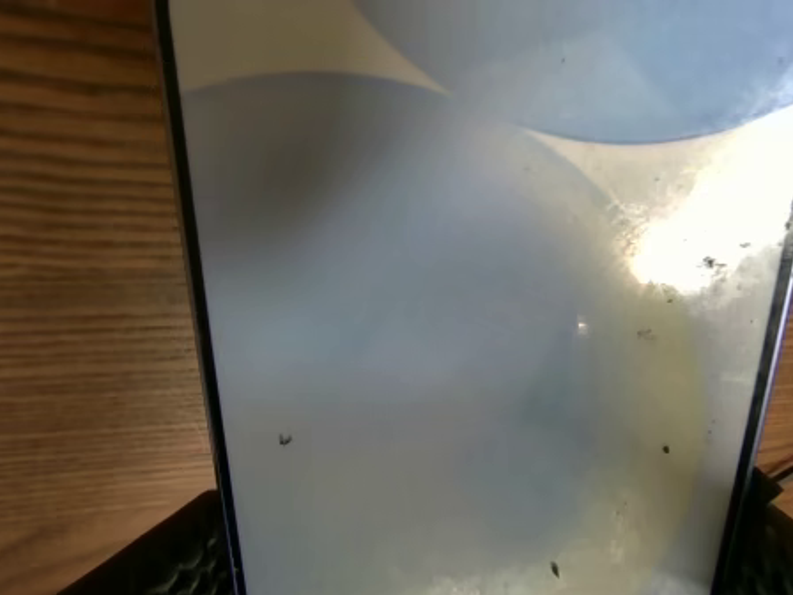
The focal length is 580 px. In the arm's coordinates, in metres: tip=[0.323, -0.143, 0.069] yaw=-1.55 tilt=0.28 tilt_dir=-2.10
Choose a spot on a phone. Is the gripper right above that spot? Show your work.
Phone: pixel (498, 179)
Going straight down, the gripper lands at: (448, 524)
Error right in the image ~ 0.005 m
Error up in the image ~ 0.058 m
Image right, in the arm's axes = (cos(yaw), sin(yaw)) = (cos(-1.55), sin(-1.55)) = (0.021, -1.000)
Image up, in the arm's axes = (-sin(yaw), cos(yaw)) = (1.000, 0.021)
Move = error right * image right + error up * image up = 0.005 * (0.021, -1.000) + 0.058 * (1.000, 0.021) = (0.058, -0.004) m
New position = tip + move = (0.323, -0.143) + (0.058, -0.004) = (0.381, -0.147) m
Length of the move = sqrt(0.058**2 + (-0.004)**2) = 0.058 m
Lined up (within 0.02 m)? 0.058 >= 0.02, so no
